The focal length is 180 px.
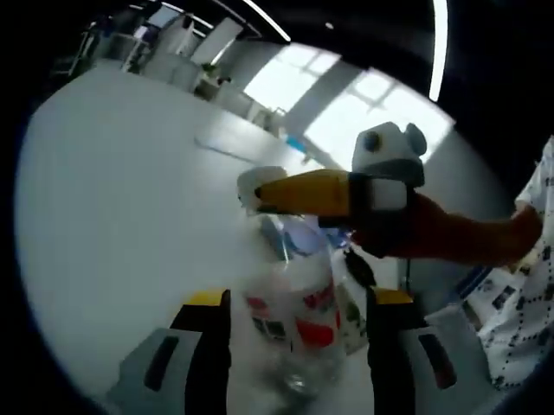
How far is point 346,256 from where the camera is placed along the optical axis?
1.406ft

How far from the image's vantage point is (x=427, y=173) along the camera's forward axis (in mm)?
1995

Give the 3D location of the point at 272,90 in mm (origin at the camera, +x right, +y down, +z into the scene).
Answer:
(-437, -2508, 3148)

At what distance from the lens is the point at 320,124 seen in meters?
2.73

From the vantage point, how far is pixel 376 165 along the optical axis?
0.544 ft

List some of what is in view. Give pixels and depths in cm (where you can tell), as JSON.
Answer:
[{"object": "white table", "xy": [130, 200]}, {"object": "white cap", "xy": [259, 184], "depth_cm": 10.0}]

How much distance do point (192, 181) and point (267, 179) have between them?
0.20 metres

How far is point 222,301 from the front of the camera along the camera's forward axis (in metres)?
0.09

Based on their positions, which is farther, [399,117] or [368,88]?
[368,88]

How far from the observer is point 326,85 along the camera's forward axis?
2.63 m

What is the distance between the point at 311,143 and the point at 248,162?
8.439 ft

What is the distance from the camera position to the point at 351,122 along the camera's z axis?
2.50 metres

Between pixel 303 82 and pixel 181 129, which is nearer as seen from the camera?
pixel 181 129

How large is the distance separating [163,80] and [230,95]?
633 millimetres

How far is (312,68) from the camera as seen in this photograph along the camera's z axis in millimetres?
2732

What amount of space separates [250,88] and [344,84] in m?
2.15

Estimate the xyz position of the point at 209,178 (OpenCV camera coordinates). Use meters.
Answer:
(-0.143, -0.058, 0.285)

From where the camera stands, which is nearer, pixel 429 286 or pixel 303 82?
pixel 429 286
